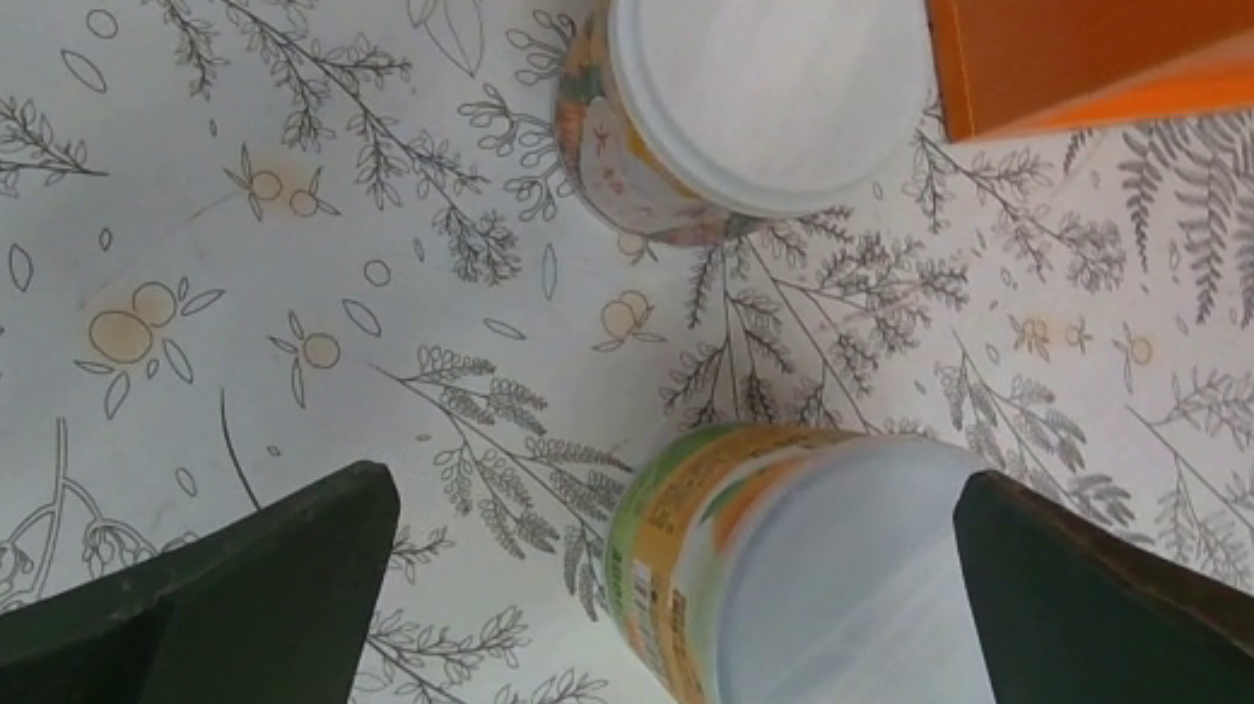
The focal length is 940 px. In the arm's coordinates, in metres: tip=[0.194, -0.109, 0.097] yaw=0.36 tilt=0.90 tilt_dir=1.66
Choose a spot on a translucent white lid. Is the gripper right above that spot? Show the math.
Translucent white lid: at (770, 30)
Where the gripper would land: (550, 448)
Gap right in the picture: about 0.028 m
Gap up in the picture: about 0.085 m
Picture right, in the arm's axes = (cos(yaw), sin(yaw)) = (cos(0.36), sin(0.36)) = (0.936, 0.352)
Picture up, in the arm's axes = (-sin(yaw), cos(yaw)) = (-0.352, 0.936)
Move = gap right * picture right + gap up * picture up = 0.028 * (0.936, 0.352) + 0.085 * (-0.352, 0.936) = (-0.004, 0.089) m
New position = tip + move = (0.194, -0.109) + (-0.004, 0.089) = (0.190, -0.020) m
Distance to move = sqrt((-0.004)^2 + 0.089^2) = 0.089 m
Lined up (within 0.02 m)? 0.089 >= 0.02, so no
